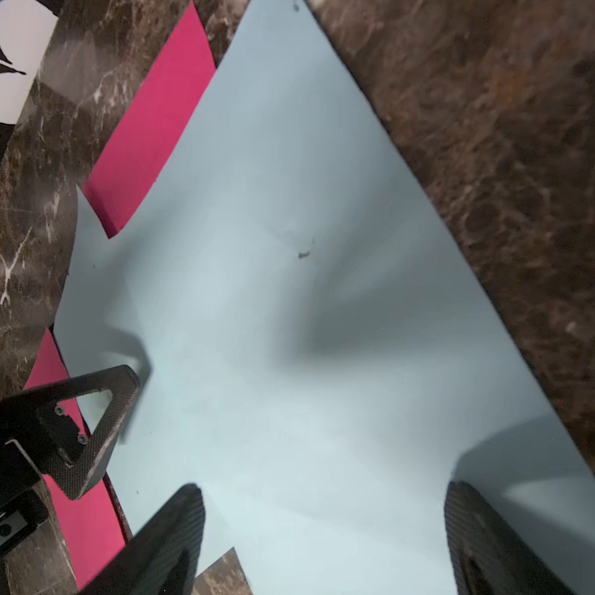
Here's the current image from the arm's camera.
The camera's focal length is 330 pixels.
[INFO] finger alignment to the large pale blue paper sheet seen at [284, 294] (cm; positive means left and down): (1.5, -3.6)
[INFO] the large pale blue paper sheet offset from the jaw tips along pointing direction (cm): 5.0
